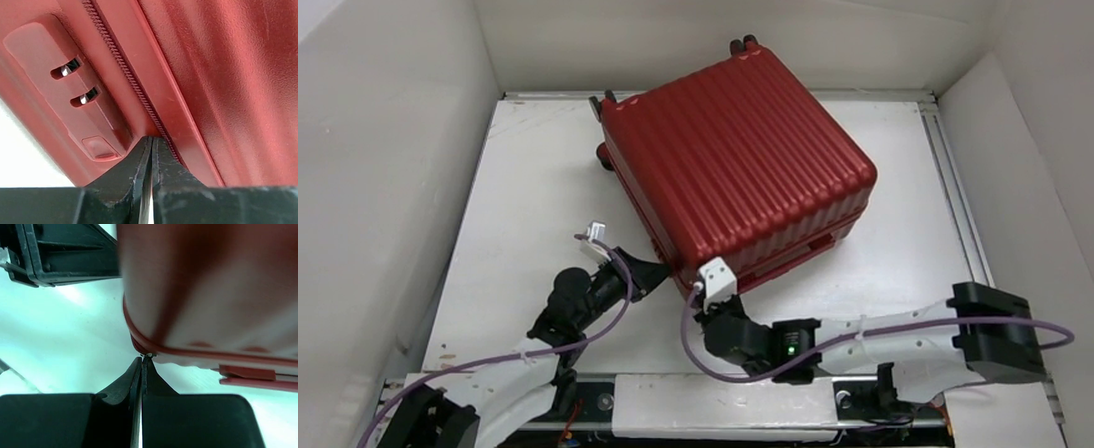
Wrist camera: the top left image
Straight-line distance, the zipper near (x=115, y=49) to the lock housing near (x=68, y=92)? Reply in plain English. approx 3.0 cm
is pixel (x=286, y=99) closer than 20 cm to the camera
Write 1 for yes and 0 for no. 1
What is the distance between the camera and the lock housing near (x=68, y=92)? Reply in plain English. It's about 12.6 cm away.
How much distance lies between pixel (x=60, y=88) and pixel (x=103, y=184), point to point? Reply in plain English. ~6.2 cm
